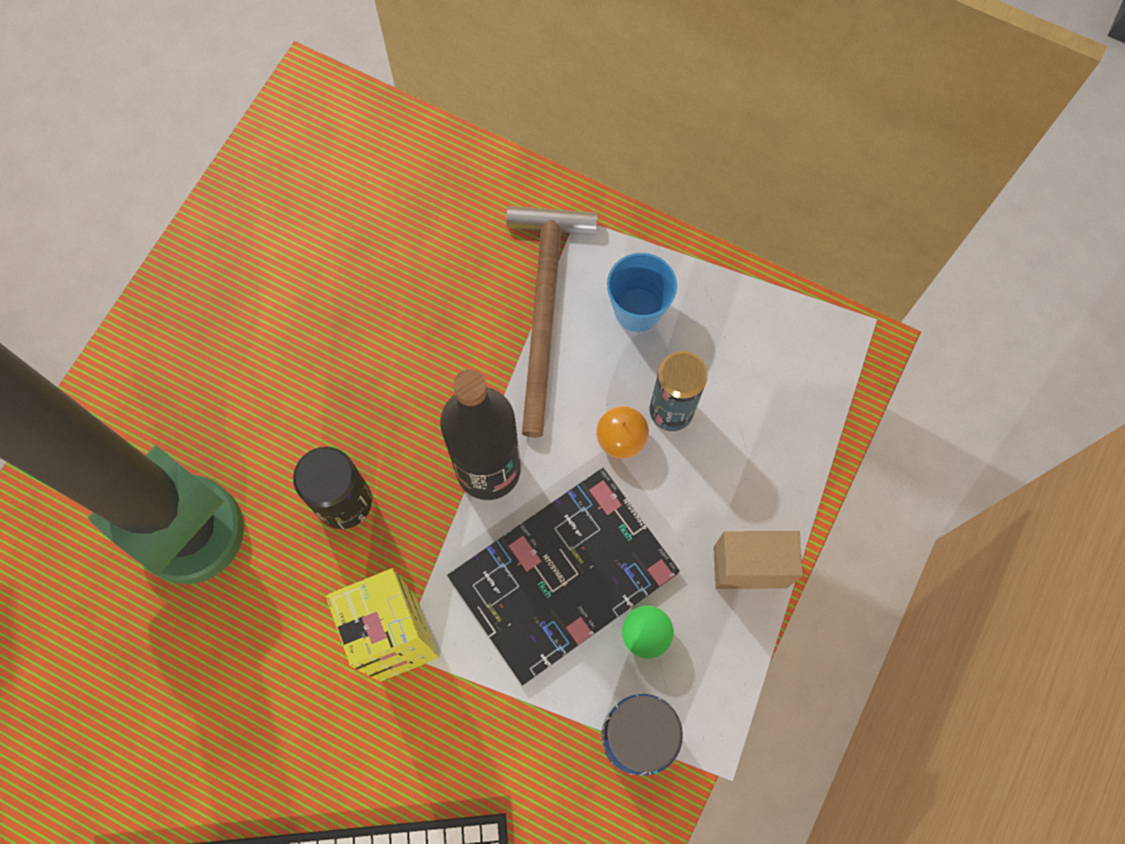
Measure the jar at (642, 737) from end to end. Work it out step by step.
True size ≈ 7.7 cm
Edges: (642, 694), (642, 775)
Size in the image = 775 - 694 = 81 px
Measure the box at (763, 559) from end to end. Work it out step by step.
True size ≈ 9.3 cm
Edges: (714, 559), (801, 559)
Size in the image = 801 - 714 = 87 px
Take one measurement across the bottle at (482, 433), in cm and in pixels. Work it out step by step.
True size ≈ 7.2 cm
Edges: (447, 445), (515, 422)
Size in the image = √((515 - 447)² + (445 - 422)²) = 72 px
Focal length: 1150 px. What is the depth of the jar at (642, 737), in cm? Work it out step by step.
Distance = focal length × true size / size in the image = 1150 × 7.7 / 81 = 109.3 cm
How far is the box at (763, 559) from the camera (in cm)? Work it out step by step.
Distance = focal length × true size / size in the image = 1150 × 9.3 / 87 = 122.9 cm
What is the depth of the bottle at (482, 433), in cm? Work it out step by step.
Distance = focal length × true size / size in the image = 1150 × 7.2 / 72 = 115.0 cm
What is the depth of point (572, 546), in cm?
129.4
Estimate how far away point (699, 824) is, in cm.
191.5
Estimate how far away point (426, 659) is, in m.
1.242
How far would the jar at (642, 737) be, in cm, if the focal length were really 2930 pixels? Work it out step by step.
Distance = focal length × true size / size in the image = 2930 × 7.7 / 81 = 278.5 cm
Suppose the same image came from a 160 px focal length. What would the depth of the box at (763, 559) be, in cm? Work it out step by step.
Distance = focal length × true size / size in the image = 160 × 9.3 / 87 = 17.1 cm
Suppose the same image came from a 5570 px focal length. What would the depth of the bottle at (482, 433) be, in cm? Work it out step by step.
Distance = focal length × true size / size in the image = 5570 × 7.2 / 72 = 557.0 cm
